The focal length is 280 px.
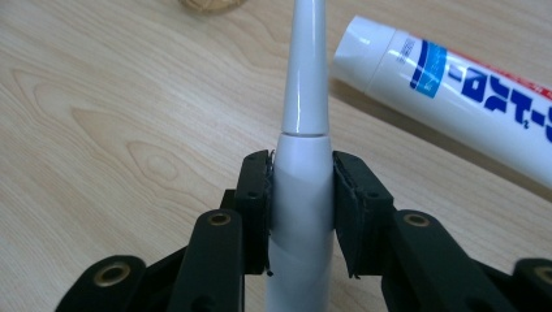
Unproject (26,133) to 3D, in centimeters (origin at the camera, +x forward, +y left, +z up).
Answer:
(20.7, 18.4, 1.7)

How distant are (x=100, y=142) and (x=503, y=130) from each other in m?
0.25

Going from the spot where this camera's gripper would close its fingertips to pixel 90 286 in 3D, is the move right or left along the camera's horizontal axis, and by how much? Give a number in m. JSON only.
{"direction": "left", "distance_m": 0.043}

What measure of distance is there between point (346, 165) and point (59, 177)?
0.20m

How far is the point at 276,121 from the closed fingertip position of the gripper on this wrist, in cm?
8.1

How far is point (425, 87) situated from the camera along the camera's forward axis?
149mm

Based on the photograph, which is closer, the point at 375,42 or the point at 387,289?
the point at 387,289

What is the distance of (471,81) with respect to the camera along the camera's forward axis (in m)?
0.15

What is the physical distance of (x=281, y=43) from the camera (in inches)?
8.07

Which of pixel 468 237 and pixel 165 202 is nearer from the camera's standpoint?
pixel 468 237

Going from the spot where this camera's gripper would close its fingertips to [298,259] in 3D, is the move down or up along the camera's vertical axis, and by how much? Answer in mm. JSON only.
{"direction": "down", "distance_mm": 26}

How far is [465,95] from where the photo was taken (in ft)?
0.48

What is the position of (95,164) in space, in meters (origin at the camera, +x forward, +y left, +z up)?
(0.194, 0.124, -0.006)

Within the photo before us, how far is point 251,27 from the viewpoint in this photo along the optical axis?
212 millimetres

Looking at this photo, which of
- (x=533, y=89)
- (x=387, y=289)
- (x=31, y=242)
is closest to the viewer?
(x=387, y=289)

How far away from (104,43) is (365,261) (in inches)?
9.77

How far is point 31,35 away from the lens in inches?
9.25

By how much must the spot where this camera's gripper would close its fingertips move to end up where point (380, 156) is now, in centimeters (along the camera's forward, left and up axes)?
(6.1, -5.6, 0.6)

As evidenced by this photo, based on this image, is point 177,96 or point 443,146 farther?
point 177,96

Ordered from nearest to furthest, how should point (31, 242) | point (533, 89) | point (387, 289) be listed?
1. point (387, 289)
2. point (533, 89)
3. point (31, 242)

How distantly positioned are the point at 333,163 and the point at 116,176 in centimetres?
15.7

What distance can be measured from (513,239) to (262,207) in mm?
157

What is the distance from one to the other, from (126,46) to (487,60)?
259mm

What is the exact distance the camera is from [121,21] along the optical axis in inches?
9.00

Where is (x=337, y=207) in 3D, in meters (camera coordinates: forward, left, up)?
(0.092, -0.020, -0.017)

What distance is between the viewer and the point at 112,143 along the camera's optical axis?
0.20 m

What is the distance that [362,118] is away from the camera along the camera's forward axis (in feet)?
0.59
